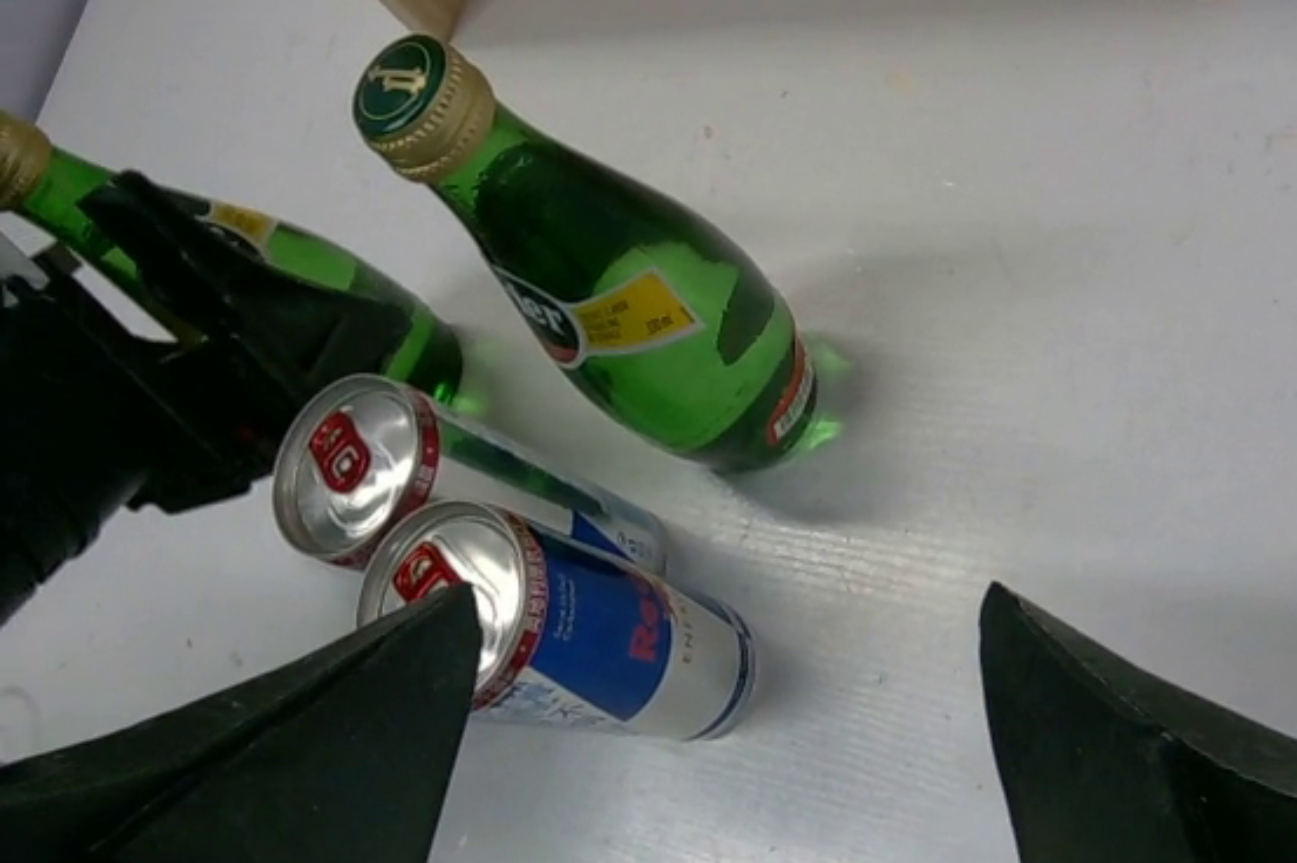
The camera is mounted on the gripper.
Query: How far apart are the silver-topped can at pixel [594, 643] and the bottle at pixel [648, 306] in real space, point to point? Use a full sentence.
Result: The Euclidean distance from the silver-topped can at pixel [594, 643] to the bottle at pixel [648, 306] measures 8.9 centimetres.
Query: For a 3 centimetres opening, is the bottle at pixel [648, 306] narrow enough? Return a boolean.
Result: False
